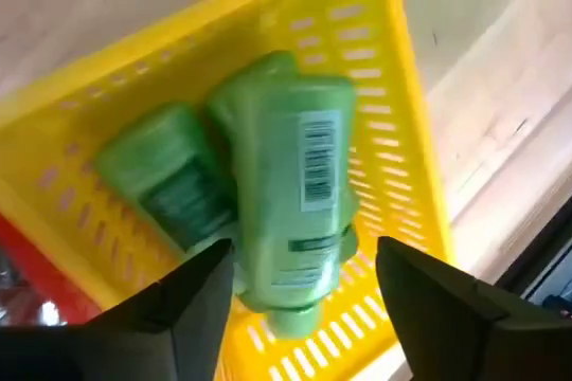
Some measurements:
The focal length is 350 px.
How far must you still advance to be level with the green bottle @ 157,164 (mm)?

8 mm.

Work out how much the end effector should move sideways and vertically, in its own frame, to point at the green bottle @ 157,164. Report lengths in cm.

Left by 4.8 cm, then up by 2.6 cm.

